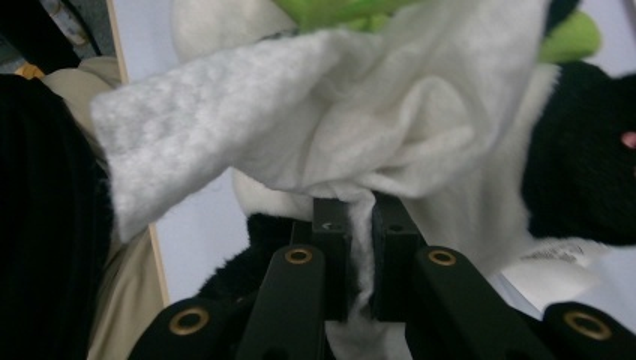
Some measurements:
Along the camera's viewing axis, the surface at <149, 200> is 8.1 cm out.
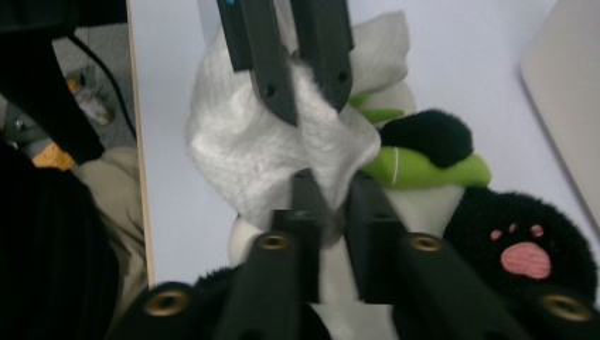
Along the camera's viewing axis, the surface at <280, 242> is 6.8 cm out.
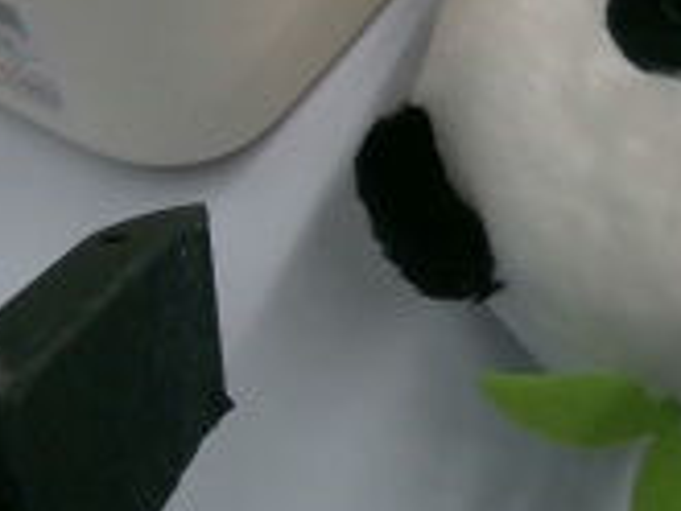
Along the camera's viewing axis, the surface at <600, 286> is 14.4 cm out.
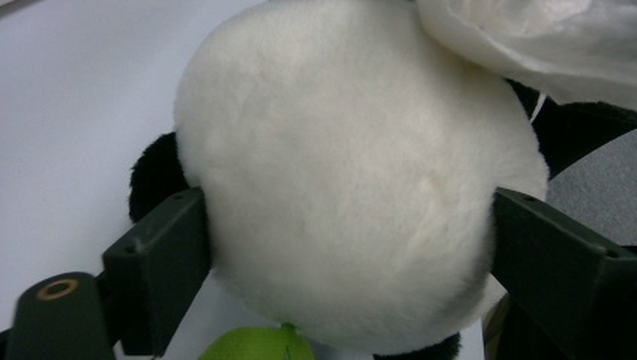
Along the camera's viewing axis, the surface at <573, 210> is 126.2 cm out.
